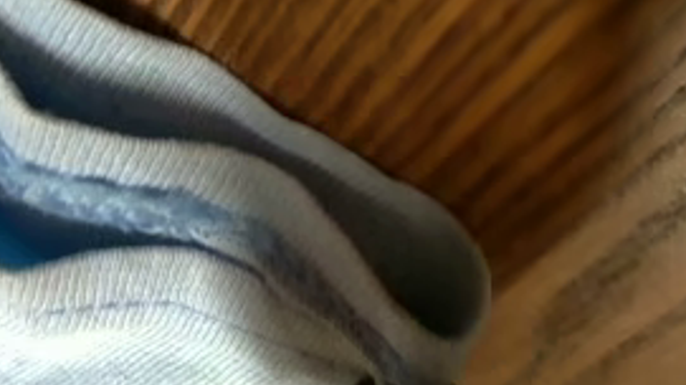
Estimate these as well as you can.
(1) the depth at the surface at column 82, row 231?
Solution: Somewhere near 9.0 cm.
(2) I want to know how far the surface at column 343, row 272 is from the camera.
Solution: Approximately 8.6 cm.
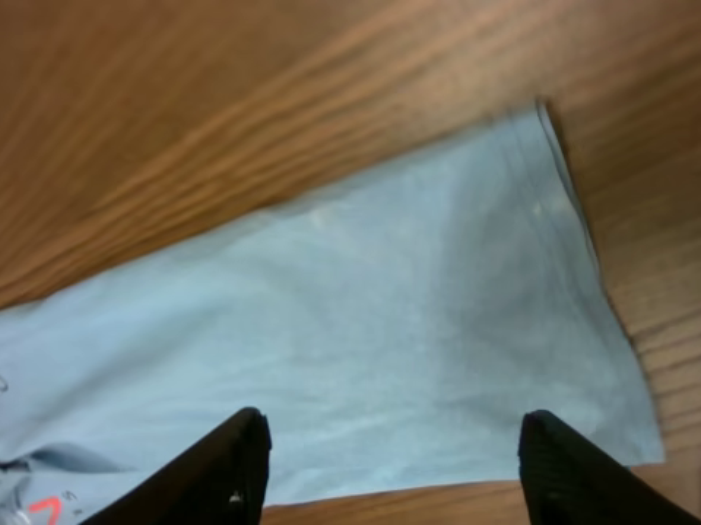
(3) the depth at the surface at column 314, row 59?
Solution: Somewhere near 19.3 cm.
(4) I want to know how far the surface at column 272, row 53 is from the camera.
Solution: Approximately 19.9 cm.
